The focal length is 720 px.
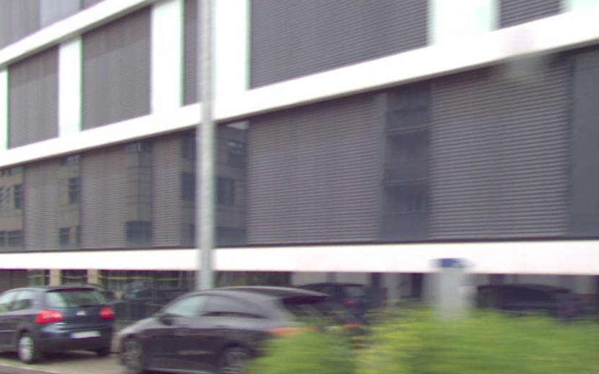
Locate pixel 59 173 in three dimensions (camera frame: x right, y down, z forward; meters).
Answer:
(-7.78, -0.38, 24.31)

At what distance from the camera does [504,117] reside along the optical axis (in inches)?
495

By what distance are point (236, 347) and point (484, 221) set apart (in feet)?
16.9

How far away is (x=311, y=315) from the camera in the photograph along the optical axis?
7743 millimetres

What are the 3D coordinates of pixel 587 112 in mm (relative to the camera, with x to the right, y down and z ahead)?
(4665, -1182, 11451)

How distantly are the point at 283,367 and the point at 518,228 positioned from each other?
585 centimetres

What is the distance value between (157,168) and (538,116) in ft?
37.3

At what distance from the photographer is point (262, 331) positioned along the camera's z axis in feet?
30.8

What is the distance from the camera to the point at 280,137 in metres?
16.7

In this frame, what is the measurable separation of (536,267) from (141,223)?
40.9 feet

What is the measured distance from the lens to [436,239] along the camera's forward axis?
13.3 m

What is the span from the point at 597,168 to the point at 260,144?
8236 millimetres

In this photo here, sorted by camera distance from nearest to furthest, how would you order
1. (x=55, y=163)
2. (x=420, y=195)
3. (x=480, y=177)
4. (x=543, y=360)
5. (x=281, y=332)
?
(x=543, y=360)
(x=281, y=332)
(x=480, y=177)
(x=420, y=195)
(x=55, y=163)

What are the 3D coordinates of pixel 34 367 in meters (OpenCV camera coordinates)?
(-4.82, 3.23, 13.22)

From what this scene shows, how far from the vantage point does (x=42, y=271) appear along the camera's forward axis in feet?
82.8

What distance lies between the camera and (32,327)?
13848 mm

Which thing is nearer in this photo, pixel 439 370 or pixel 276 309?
pixel 439 370

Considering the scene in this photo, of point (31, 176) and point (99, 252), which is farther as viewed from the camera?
point (31, 176)

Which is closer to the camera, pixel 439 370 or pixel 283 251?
pixel 439 370

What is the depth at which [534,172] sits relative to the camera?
1196cm

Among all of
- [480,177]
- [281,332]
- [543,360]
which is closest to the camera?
[543,360]

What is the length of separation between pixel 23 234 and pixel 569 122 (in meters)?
20.2

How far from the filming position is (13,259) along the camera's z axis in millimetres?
25627
